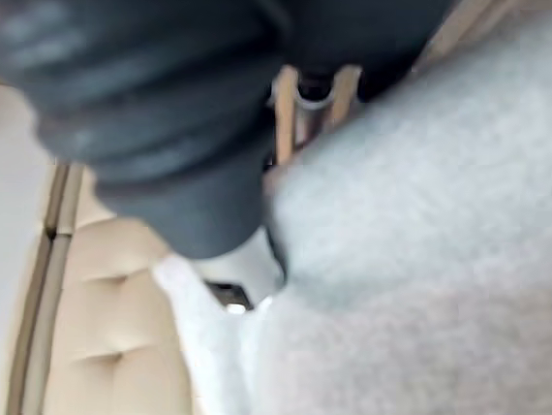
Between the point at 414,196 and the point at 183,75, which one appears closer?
the point at 183,75

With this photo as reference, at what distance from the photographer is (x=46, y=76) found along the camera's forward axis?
4.3 cm

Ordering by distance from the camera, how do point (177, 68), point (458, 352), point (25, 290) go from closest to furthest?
point (177, 68) → point (458, 352) → point (25, 290)

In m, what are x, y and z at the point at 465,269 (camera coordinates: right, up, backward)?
(0.049, -0.016, -0.078)

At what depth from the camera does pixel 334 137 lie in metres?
0.088

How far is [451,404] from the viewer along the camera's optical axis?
0.213 feet

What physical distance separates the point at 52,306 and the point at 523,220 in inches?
39.21

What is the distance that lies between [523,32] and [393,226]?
2.55 inches

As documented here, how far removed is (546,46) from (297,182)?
0.075m

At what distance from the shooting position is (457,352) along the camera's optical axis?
7.1cm

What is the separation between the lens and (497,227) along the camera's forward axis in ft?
0.249

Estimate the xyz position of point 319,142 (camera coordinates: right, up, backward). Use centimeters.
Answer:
(1.2, 1.9, -8.6)

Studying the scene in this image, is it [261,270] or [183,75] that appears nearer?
[183,75]

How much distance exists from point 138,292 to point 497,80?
832 millimetres

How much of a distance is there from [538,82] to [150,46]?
3.58 inches

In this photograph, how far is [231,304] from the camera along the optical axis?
0.262 ft

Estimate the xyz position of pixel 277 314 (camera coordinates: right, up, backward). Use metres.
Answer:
(0.000, -0.033, -0.089)

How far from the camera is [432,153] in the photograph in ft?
0.257

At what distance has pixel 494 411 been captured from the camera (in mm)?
62

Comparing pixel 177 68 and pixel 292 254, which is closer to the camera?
pixel 177 68

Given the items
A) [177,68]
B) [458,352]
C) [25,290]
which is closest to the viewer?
[177,68]

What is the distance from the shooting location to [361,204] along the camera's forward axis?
0.272 feet

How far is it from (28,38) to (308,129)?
9.5 cm
